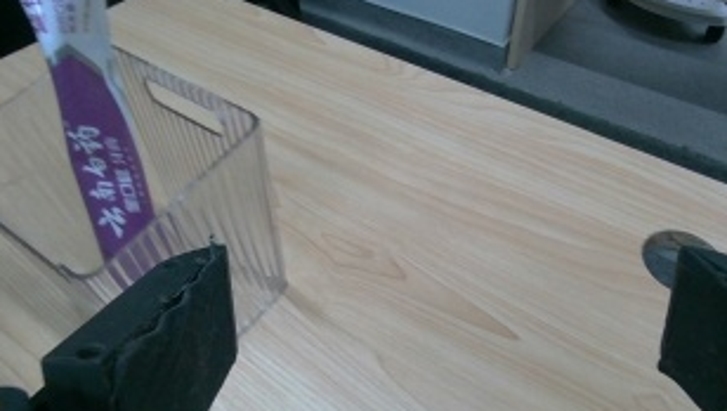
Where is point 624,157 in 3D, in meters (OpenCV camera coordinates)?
(0.187, -0.035, 0.355)

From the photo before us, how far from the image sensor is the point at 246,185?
0.223 meters

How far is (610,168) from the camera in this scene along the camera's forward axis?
0.349 m

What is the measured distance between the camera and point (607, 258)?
298 millimetres

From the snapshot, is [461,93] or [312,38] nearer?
[461,93]

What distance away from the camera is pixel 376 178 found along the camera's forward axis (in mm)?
354

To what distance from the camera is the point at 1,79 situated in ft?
1.483

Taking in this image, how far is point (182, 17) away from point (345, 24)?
1.171 meters

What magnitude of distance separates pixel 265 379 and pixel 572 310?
0.170m

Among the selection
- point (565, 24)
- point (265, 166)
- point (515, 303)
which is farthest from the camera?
point (565, 24)

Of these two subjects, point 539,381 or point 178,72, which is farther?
point 178,72

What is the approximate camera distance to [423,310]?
0.282 m

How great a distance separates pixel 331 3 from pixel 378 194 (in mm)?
1447

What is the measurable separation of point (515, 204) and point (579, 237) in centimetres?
4.6

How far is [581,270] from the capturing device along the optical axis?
11.54 inches

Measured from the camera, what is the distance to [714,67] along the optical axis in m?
1.429

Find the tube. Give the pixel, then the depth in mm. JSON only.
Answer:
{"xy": [95, 152], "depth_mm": 240}

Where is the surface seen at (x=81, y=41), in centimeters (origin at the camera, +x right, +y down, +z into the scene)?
(-12.0, -7.0, 23.3)
